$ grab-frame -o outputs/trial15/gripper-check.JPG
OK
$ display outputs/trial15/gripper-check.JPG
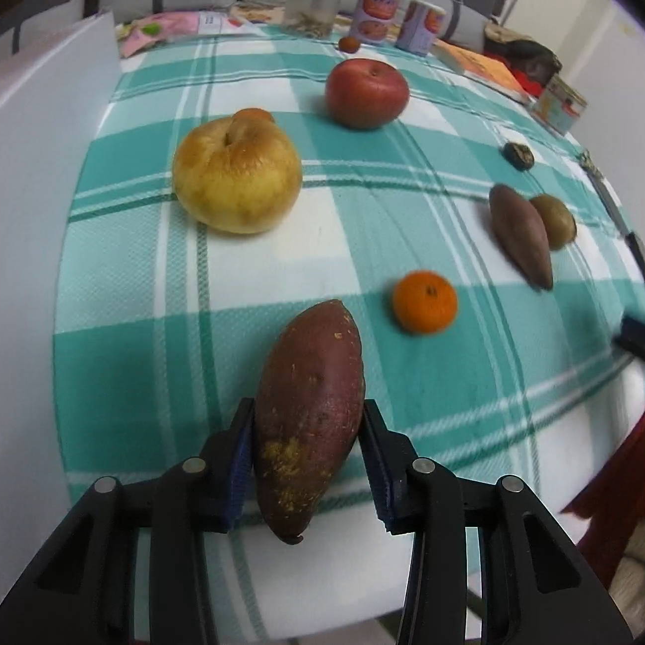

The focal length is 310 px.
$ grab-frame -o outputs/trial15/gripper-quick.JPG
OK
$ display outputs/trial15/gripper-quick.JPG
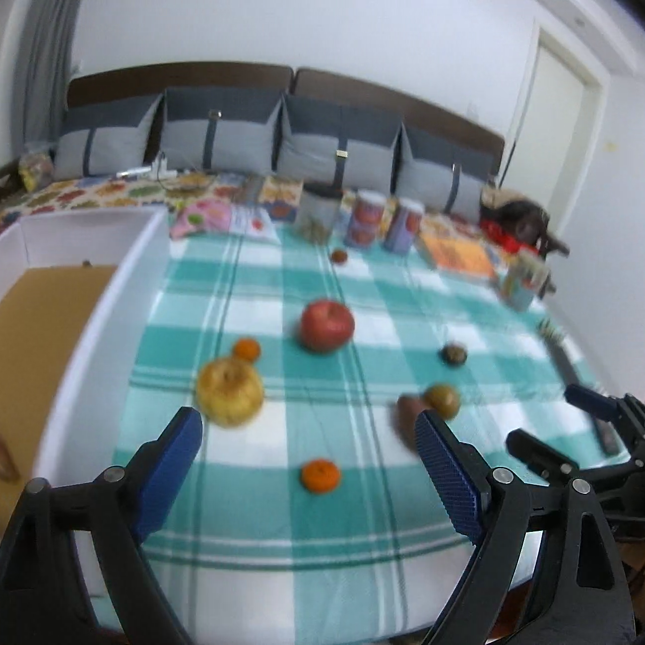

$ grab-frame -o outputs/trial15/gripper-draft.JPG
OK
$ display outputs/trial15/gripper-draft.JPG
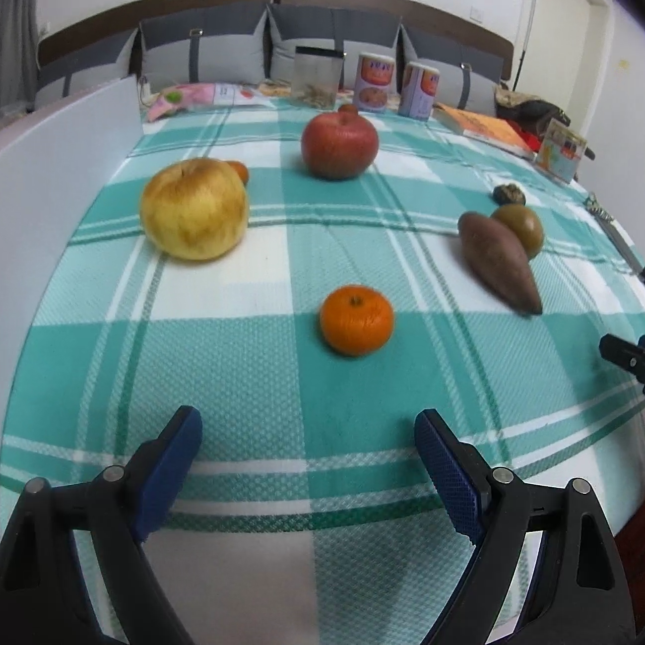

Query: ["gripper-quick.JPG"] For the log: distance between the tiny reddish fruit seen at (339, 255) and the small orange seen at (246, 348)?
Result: Going straight from the tiny reddish fruit seen at (339, 255) to the small orange seen at (246, 348) covers 30.2 centimetres.
